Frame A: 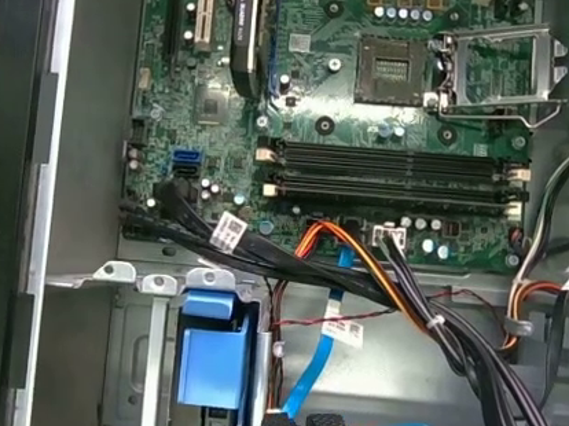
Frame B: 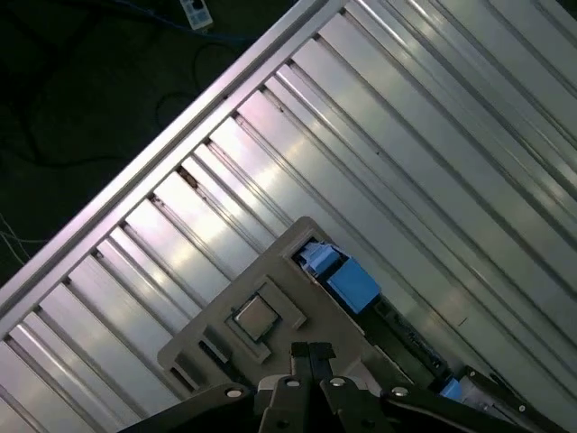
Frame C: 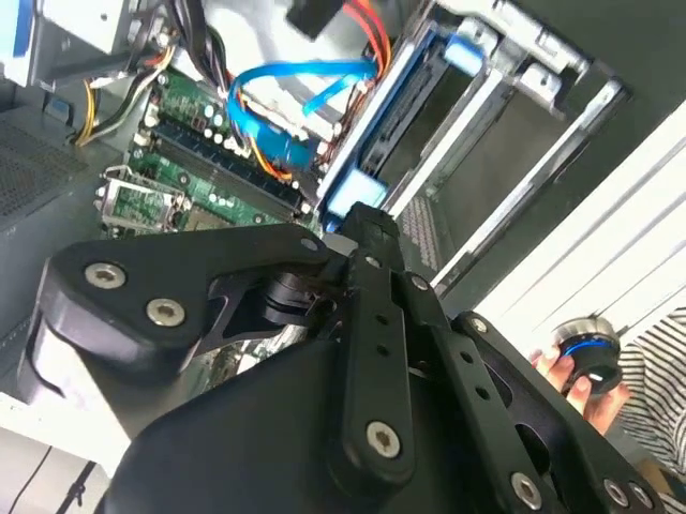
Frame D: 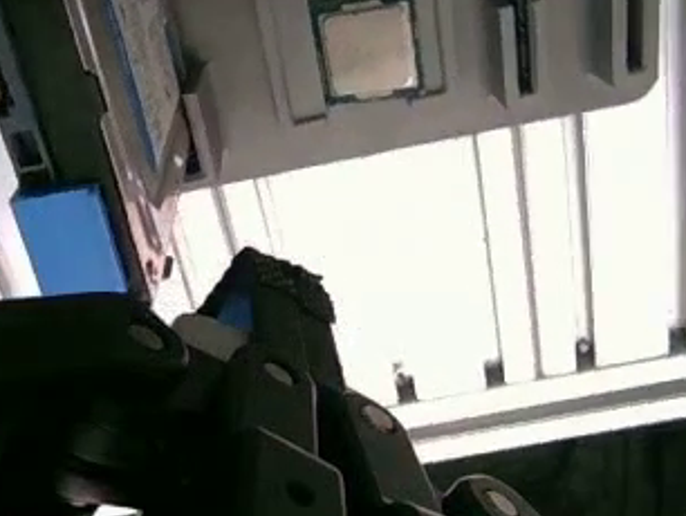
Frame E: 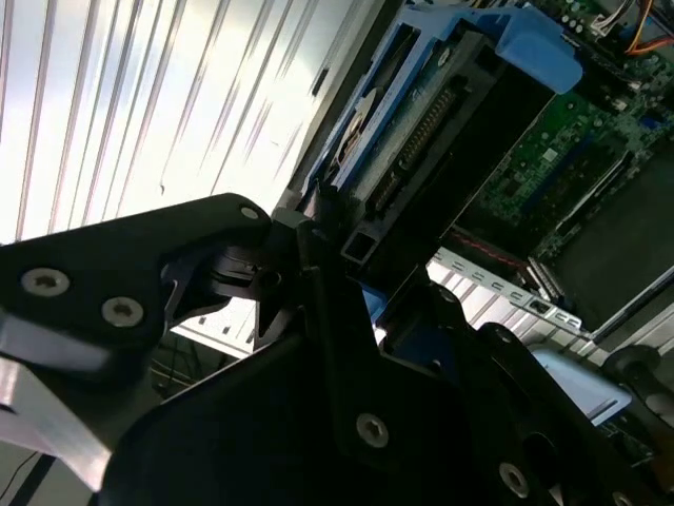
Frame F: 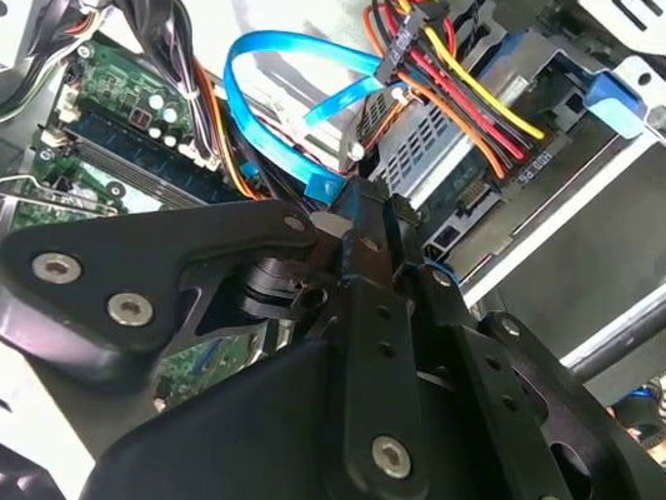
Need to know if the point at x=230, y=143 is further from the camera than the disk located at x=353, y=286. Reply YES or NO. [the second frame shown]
YES

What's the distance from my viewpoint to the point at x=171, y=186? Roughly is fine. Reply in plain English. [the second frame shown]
Estimated at 365 mm.

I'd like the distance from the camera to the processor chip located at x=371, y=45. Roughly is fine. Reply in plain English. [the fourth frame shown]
The camera is 328 mm from the processor chip located at x=371, y=45.

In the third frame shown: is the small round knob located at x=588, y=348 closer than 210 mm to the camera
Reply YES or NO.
NO

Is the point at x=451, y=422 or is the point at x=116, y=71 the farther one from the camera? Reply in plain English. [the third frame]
The more distant is the point at x=116, y=71.

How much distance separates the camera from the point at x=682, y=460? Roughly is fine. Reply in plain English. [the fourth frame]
Around 1492 mm.

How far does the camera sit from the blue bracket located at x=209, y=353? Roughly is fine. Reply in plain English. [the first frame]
189 mm, roughly.

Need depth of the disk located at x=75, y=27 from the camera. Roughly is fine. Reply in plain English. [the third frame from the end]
I'd say 183 mm.

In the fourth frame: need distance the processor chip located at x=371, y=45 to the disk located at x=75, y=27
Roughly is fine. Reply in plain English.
161 mm

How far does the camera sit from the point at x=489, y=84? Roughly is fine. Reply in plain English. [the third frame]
Roughly 191 mm.

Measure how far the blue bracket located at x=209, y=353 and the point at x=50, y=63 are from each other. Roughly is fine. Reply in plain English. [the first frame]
115 mm or so.

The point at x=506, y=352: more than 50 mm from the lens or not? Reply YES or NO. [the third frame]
YES

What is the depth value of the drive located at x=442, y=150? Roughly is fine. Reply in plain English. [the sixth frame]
Roughly 160 mm from the viewpoint.

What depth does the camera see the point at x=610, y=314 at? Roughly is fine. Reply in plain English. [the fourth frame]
405 mm.

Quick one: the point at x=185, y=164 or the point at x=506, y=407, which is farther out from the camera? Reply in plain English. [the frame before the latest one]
The point at x=185, y=164 is the farther one.

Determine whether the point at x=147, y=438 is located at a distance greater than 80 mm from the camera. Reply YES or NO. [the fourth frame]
YES

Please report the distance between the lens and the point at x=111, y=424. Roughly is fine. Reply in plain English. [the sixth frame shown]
66 mm, roughly.

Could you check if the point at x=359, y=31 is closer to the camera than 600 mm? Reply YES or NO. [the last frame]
YES

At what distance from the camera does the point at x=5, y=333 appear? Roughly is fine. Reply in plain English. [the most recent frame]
About 68 mm from the camera.

